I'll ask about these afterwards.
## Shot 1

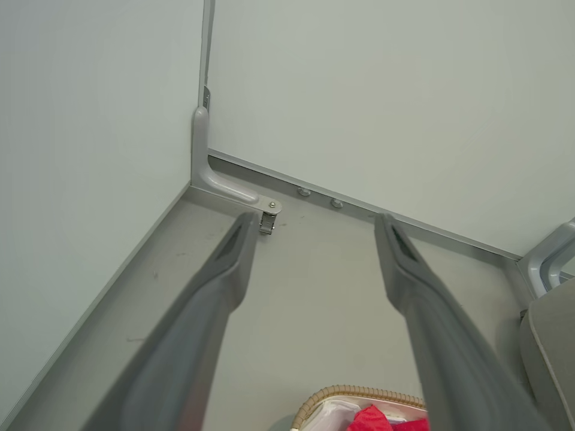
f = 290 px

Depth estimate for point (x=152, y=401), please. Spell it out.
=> Two inches.
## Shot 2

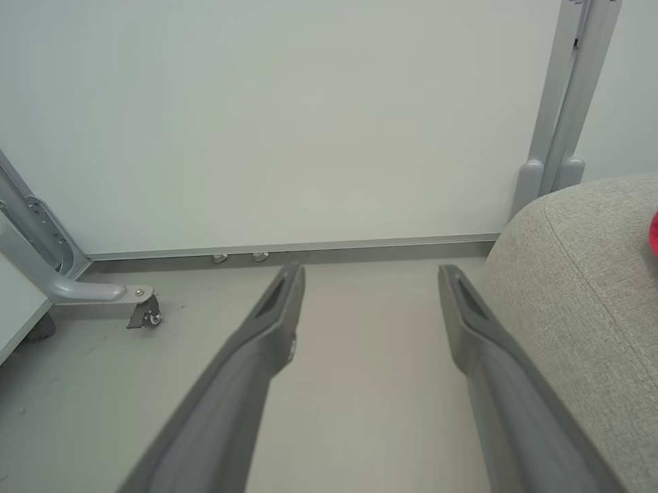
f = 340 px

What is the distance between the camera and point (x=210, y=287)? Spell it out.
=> Thirty inches.
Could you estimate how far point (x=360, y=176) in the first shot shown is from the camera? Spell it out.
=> Twenty-eight inches.
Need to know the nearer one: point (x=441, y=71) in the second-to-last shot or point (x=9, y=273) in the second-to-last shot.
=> Point (x=9, y=273) in the second-to-last shot.
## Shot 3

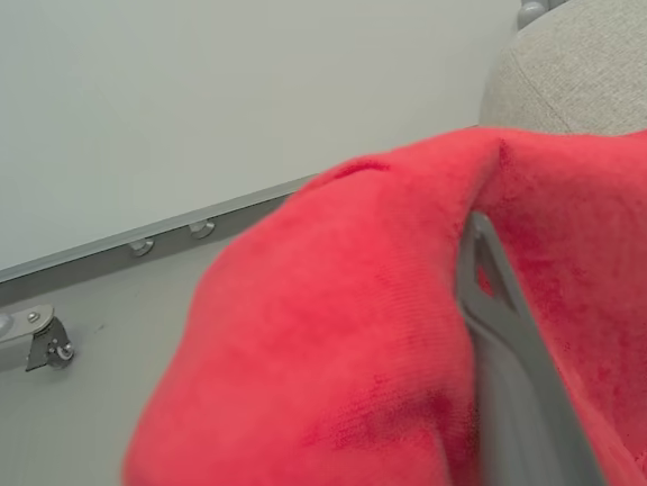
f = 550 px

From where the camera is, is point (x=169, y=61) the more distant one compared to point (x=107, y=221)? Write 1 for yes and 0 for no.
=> 0
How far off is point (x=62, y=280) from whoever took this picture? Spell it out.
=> Thirty-eight inches.
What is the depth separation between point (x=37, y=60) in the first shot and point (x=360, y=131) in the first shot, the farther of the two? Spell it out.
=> Sixteen inches.
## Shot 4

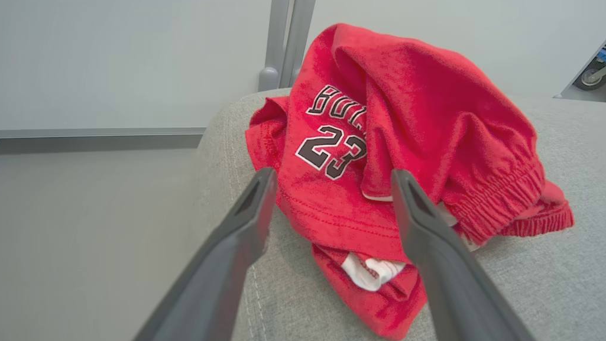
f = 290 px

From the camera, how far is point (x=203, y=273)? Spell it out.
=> Three inches.
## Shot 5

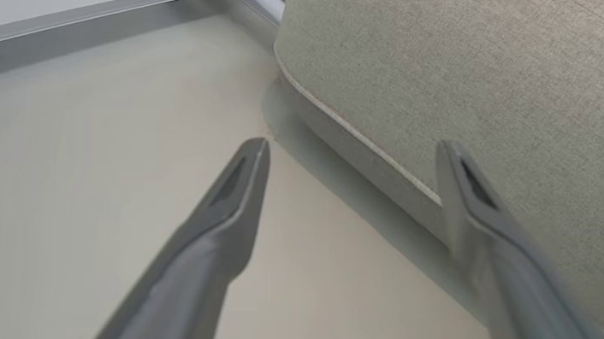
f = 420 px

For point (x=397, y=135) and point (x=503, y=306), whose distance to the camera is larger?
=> Point (x=397, y=135).
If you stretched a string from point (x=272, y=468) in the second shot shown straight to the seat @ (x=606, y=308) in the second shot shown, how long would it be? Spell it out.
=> Eighteen inches.
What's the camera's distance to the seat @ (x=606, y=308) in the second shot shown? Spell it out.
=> Eight inches.
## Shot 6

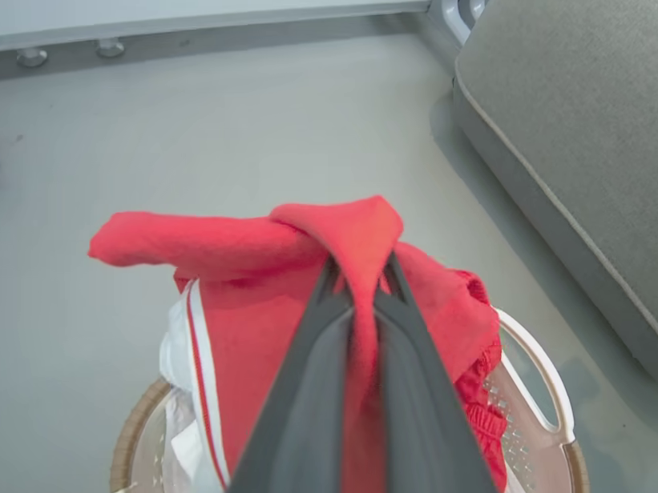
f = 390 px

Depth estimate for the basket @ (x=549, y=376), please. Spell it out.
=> Eleven inches.
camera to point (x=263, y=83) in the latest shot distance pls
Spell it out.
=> Twenty-four inches.
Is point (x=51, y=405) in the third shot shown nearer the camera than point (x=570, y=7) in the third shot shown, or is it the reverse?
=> Point (x=570, y=7) in the third shot shown.
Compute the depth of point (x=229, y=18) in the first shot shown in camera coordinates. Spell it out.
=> Twenty-one inches.
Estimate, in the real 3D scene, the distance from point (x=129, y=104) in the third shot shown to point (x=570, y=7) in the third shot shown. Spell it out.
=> Twenty-two inches.
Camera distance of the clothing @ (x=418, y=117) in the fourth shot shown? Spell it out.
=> Six inches.
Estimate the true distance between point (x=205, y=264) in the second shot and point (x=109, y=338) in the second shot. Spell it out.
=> Nine inches.
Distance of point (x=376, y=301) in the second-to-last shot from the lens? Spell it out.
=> Eighteen inches.
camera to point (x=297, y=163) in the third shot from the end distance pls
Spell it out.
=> Six inches.
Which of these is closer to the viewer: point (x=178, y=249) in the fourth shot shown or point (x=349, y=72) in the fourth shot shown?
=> Point (x=349, y=72) in the fourth shot shown.
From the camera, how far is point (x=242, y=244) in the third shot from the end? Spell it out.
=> Three inches.
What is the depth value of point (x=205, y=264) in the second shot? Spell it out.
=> Thirty-three inches.
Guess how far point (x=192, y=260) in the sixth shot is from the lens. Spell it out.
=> Five inches.
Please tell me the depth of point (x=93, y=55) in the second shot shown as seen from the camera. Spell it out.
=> Twenty inches.
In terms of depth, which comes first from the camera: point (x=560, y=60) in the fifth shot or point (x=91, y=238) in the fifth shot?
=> Point (x=560, y=60) in the fifth shot.
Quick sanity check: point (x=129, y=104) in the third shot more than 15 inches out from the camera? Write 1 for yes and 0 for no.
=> 1
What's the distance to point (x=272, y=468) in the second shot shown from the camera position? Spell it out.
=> Eighteen inches.
